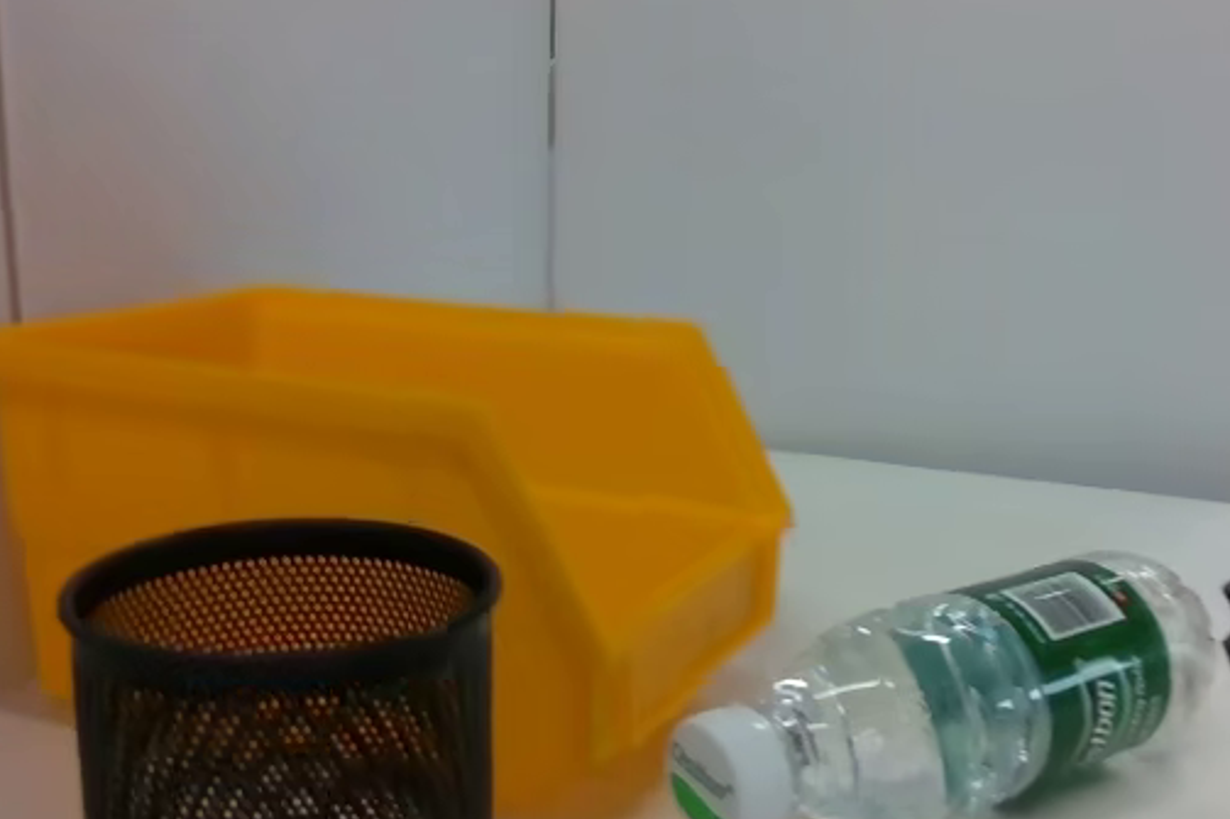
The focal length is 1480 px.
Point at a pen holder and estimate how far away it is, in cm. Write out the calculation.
Pixel: (282, 678)
Edges: (84, 795), (490, 795)
Size in pixels = 490 - 84 = 406 px
Actual size ≈ 7.4 cm
Depth = focal length · actual size / size in pixels = 1480 · 7.4 / 406 = 27.0 cm
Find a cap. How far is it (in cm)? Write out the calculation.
Pixel: (732, 778)
Edges: (671, 791), (788, 757)
Size in pixels = √((788 - 671)² + (791 - 757)²) = 122 px
Actual size ≈ 3.1 cm
Depth = focal length · actual size / size in pixels = 1480 · 3.1 / 122 = 37.6 cm
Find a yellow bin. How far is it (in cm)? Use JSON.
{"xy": [585, 448], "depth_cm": 50.4}
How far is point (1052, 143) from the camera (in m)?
0.752
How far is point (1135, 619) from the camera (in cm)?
42.9
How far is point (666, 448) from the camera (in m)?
0.488
